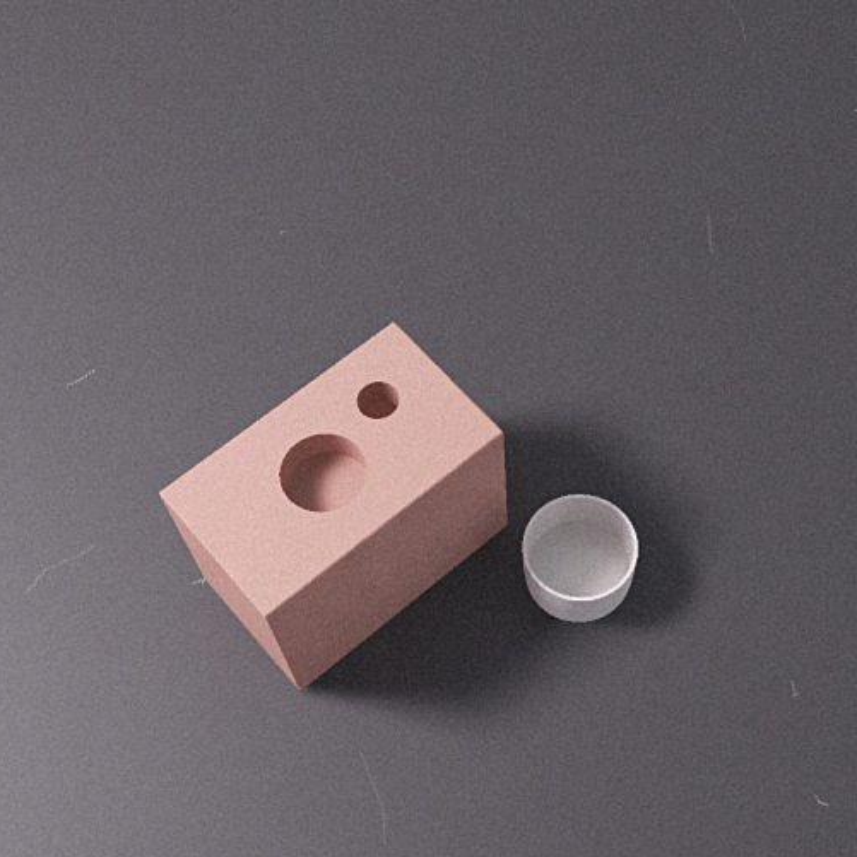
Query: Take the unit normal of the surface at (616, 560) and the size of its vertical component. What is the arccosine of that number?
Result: 1°.
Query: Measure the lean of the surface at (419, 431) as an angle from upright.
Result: 90°.
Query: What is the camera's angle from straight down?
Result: 28°.
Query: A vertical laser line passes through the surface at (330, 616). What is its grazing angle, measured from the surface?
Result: 0°.
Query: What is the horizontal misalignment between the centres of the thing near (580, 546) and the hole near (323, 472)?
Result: 0.080 m.
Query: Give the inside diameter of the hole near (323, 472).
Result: 0.027 m.
